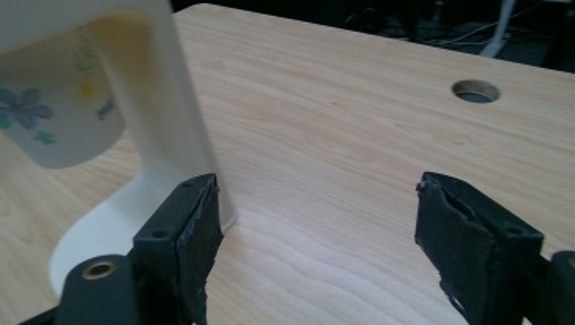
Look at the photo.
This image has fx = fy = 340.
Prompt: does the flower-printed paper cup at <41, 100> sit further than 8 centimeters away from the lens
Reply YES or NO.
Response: YES

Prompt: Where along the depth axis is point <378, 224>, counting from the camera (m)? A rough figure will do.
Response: 0.26 meters

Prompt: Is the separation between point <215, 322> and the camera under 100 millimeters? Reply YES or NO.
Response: NO

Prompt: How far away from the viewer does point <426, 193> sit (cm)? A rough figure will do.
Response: 9 centimeters

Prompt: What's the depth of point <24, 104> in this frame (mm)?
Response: 156 millimeters

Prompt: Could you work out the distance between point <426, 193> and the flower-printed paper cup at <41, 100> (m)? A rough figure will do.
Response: 0.17 meters

